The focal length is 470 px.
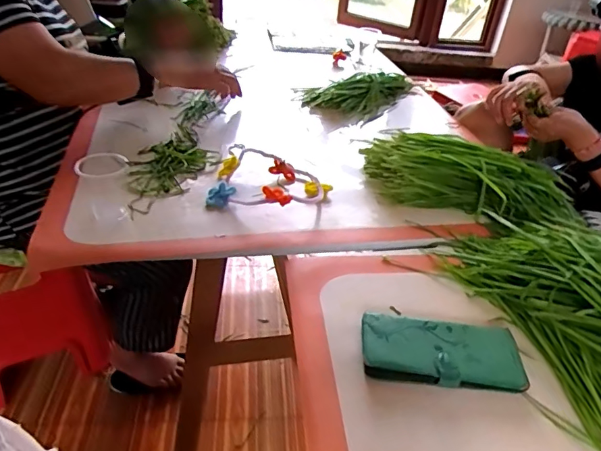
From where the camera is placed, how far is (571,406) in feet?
1.503

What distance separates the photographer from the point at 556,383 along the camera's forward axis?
0.479 meters

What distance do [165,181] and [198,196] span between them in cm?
6.8

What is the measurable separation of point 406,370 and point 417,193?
33.8 cm

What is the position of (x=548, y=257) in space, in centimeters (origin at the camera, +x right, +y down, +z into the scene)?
(28.8, 3.7, 55.0)

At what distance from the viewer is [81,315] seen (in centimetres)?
128.0

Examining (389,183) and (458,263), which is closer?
(458,263)

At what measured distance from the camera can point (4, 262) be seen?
962 mm

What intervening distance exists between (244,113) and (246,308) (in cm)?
70.6

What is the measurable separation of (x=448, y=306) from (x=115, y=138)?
0.647 meters

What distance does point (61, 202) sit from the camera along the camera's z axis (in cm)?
62.3

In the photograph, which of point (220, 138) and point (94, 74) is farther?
point (220, 138)

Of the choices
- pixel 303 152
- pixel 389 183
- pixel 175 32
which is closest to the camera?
pixel 389 183

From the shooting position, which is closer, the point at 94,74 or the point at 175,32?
the point at 94,74

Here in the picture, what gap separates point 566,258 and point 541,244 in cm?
3.6

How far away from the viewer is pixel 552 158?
3.618 feet

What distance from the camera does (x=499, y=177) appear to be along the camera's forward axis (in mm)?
745

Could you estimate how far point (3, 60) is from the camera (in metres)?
0.737

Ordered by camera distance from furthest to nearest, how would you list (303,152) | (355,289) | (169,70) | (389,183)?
1. (303,152)
2. (169,70)
3. (389,183)
4. (355,289)

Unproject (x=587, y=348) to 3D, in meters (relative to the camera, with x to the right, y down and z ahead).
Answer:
(0.288, 0.123, 0.476)

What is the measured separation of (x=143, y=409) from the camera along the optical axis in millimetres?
1162

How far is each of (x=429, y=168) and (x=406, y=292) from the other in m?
0.239

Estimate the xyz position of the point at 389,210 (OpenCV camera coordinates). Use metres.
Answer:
(0.136, -0.023, 0.725)
